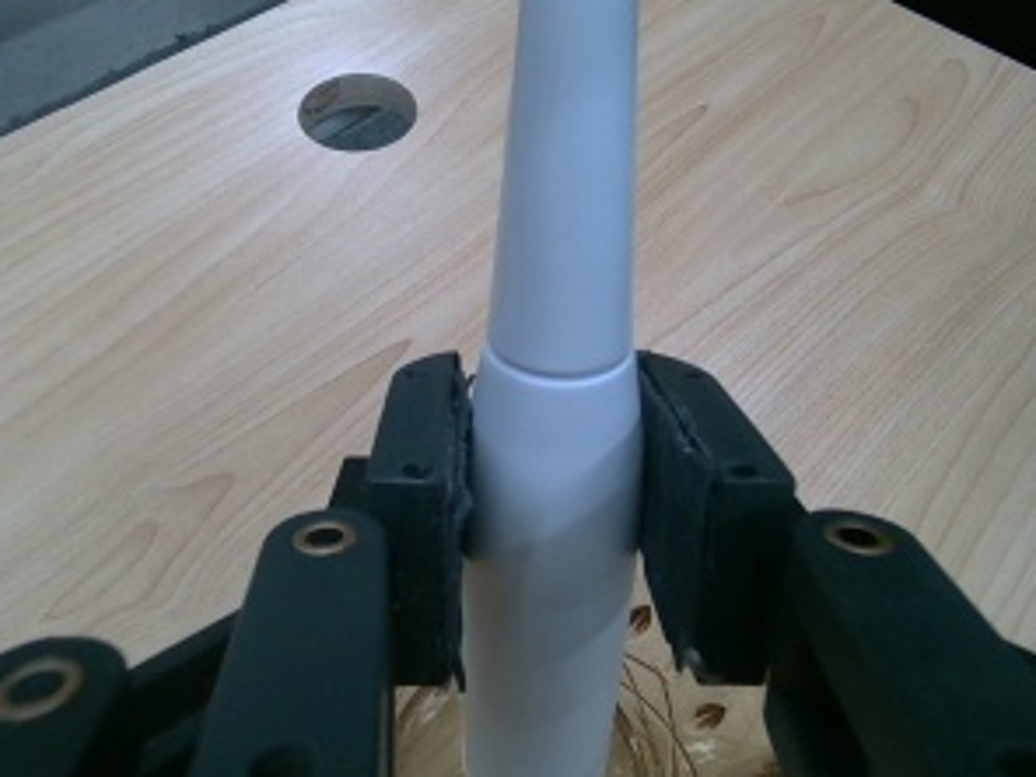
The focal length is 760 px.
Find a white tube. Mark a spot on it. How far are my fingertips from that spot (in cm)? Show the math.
Where the fingertips would meet: at (534, 425), depth ≈ 11.4 cm
White tube: at (547, 572), depth ≈ 9.3 cm
Forward = object depth - fingertip depth = 9.3 - 11.4 = -2.1 cm
Right of the fingertips ≈ 0.0 cm
Down from the fingertips ≈ 1.7 cm
Distance = sqrt(forward^2 + right^2 + down^2) = sqrt((-2.1)^2 + 0.0^2 + 1.7^2) = 2.7 cm
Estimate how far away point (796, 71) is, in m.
0.341
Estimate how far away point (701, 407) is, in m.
0.088
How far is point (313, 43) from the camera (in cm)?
34.3
